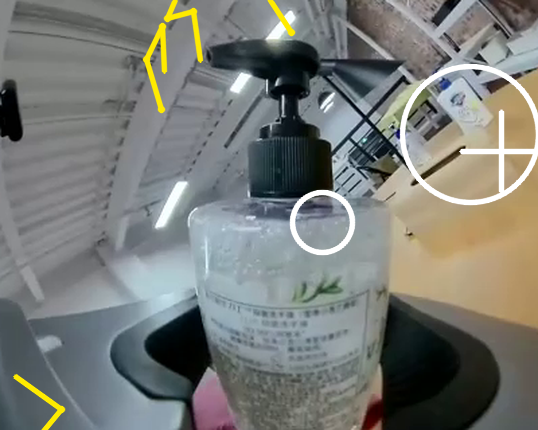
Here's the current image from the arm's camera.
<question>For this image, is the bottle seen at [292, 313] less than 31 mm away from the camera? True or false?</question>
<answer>False</answer>
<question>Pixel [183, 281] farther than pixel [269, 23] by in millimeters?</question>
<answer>Pixel [183, 281] is more remote from the camera than pixel [269, 23] by 1907 mm.</answer>
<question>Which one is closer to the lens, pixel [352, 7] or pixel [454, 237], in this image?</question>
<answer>Looking at pixel [352, 7] and pixel [454, 237], the camera sits closer to pixel [454, 237].</answer>
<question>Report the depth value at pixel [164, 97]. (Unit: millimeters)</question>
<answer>Pixel [164, 97] appears at a camera distance of 1711 mm.</answer>
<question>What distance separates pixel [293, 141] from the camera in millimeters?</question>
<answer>The distance from the camera to pixel [293, 141] comes out to 72 mm.</answer>
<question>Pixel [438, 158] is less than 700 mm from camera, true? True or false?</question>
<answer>True</answer>
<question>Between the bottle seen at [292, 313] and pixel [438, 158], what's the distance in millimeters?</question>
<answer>The segment joining the bottle seen at [292, 313] and pixel [438, 158] has a length of 444 mm.</answer>
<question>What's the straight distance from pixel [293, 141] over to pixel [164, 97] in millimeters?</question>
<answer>Going straight from pixel [293, 141] to pixel [164, 97] covers 2227 mm.</answer>
